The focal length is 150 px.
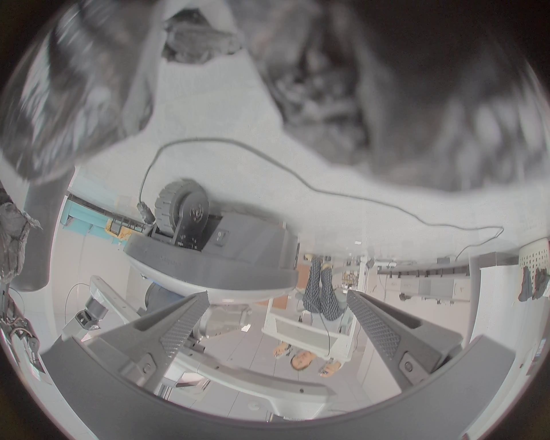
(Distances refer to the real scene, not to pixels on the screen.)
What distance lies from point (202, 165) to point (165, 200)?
108 millimetres

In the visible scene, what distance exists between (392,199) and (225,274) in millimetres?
345

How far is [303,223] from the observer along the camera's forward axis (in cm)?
48.3

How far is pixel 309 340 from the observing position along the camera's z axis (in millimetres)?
875

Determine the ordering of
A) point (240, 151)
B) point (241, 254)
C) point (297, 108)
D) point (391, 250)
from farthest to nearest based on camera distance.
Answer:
point (391, 250), point (241, 254), point (240, 151), point (297, 108)

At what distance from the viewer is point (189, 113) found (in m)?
0.140

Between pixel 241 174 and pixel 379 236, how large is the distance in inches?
19.90

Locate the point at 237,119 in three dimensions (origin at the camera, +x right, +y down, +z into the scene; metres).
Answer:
(-0.043, -0.117, 0.148)

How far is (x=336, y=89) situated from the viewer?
0.312ft

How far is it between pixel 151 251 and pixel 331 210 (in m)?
0.412

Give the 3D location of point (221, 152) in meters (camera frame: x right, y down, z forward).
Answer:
(-0.083, -0.107, 0.211)

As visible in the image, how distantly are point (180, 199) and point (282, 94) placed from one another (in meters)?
0.275

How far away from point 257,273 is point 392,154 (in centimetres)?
30.9

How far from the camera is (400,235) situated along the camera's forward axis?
1.359ft

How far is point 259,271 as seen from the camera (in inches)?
12.05

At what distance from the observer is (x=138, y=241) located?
10.07 inches

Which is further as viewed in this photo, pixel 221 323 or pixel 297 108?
pixel 221 323

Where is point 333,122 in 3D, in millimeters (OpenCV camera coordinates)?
(61, -102, 130)

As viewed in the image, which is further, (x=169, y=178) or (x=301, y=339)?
(x=301, y=339)

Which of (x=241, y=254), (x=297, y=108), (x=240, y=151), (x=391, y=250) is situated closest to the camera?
(x=297, y=108)

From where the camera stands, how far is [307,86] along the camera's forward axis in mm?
100

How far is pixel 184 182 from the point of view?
11.58 inches

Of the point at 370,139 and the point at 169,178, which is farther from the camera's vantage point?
the point at 169,178
